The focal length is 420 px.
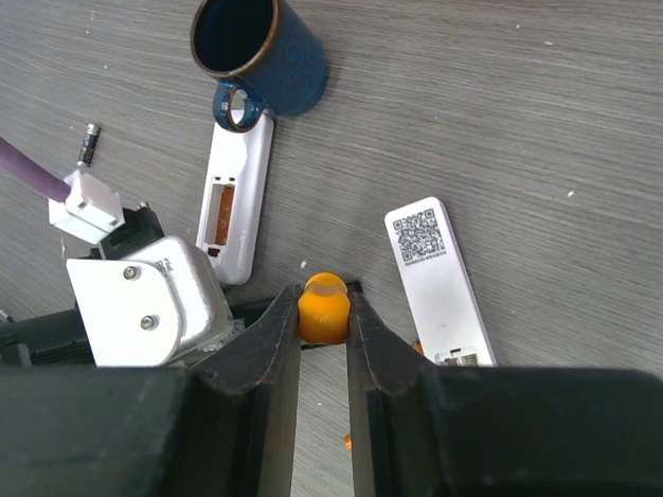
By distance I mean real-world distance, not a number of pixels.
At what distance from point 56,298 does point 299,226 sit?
0.937ft

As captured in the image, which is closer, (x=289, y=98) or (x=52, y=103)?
(x=289, y=98)

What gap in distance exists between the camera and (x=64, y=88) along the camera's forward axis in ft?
1.44

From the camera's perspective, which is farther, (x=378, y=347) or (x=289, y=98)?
(x=289, y=98)

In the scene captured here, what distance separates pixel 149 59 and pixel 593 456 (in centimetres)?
44.6

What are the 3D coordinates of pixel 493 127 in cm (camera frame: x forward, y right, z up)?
(25.0, 9.8, 7.3)

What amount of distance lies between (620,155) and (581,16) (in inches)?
3.32

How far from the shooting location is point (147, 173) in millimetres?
373

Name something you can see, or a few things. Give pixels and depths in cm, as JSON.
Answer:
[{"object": "orange-handled screwdriver", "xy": [324, 308], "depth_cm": 12.0}, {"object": "blue mug", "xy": [262, 50], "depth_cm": 22.9}]

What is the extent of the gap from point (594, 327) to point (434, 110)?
0.16 metres

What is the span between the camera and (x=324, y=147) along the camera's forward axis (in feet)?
0.98

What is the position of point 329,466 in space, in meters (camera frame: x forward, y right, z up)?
(0.276, -0.001, -0.146)

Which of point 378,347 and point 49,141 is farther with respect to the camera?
point 49,141

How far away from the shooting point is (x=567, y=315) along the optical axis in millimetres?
225

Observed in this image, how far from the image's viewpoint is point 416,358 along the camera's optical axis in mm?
85

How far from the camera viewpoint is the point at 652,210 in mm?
212

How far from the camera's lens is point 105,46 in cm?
41.5

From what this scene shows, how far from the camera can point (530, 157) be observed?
0.24 m
